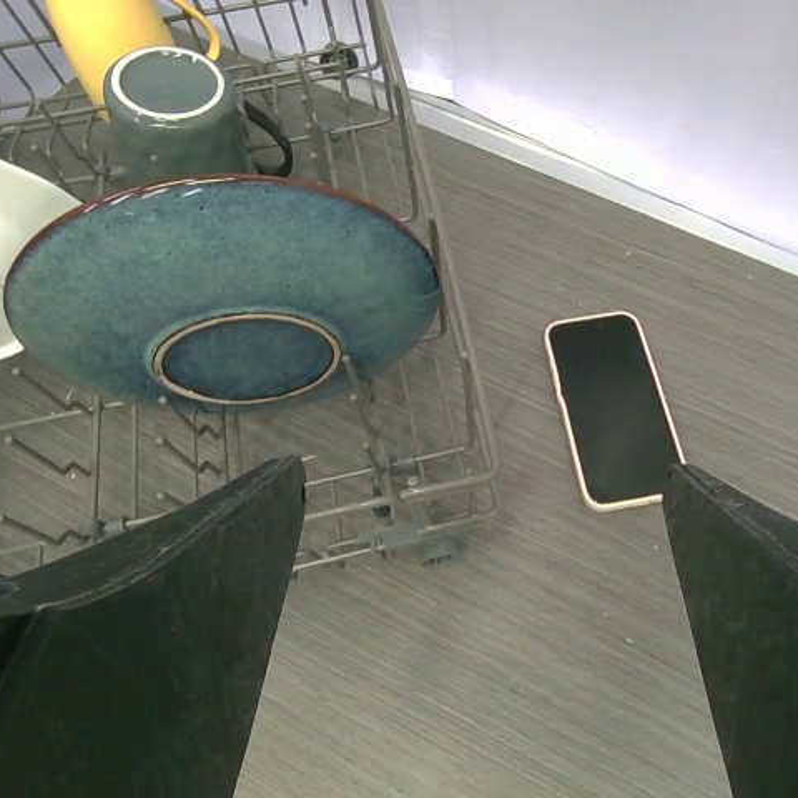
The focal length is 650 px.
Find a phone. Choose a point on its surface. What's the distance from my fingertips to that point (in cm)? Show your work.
Where the fingertips would meet: at (480, 477), depth: about 14.9 cm
Phone: at (614, 408), depth: about 47.6 cm
Ahead = object depth - fingertip depth = 47.6 - 14.9 = 32.7 cm
Right of the fingertips: about 9.1 cm
Down from the fingertips: about -1.1 cm
Distance = sqrt(ahead^2 + right^2 + down^2) = sqrt(32.7^2 + 9.1^2 + (-1.1)^2) = 34.0 cm
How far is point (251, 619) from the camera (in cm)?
11.8
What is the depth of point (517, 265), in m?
0.537
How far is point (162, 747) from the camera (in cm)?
8.7
